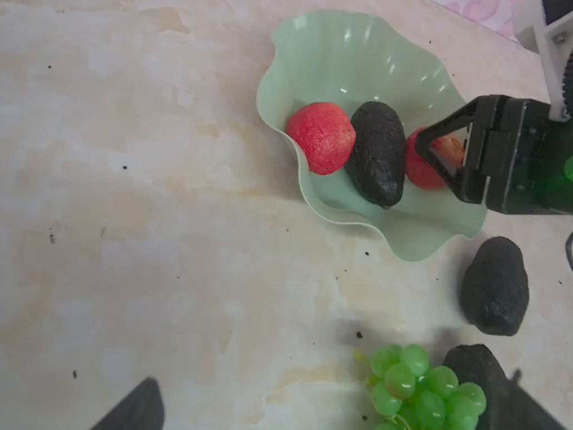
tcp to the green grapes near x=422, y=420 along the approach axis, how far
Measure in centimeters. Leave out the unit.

8.3

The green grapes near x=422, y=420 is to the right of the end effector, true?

Yes.

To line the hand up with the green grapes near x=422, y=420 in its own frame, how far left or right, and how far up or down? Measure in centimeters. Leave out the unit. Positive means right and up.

[6.2, -13.4]

